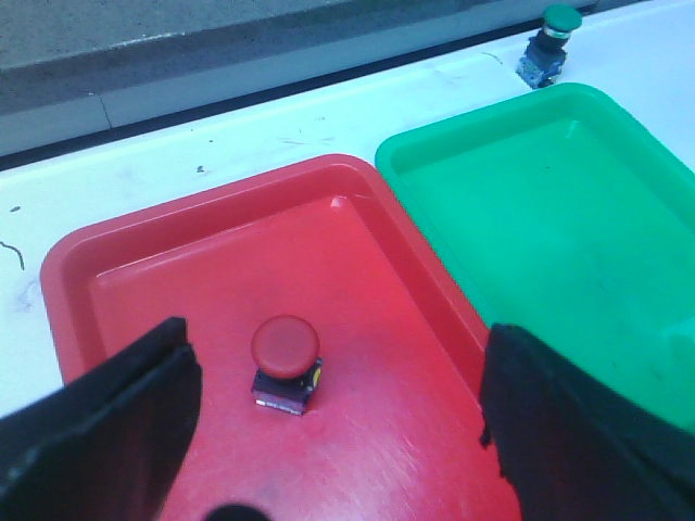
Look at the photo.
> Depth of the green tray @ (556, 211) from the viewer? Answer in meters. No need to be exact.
0.48 meters from the camera.
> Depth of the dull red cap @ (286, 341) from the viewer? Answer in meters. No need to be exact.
0.30 meters from the camera.
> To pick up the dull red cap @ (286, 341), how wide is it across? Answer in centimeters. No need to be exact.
About 4 centimeters across.
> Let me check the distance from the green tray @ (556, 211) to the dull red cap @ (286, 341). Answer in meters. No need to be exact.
Straight line: 0.29 meters.
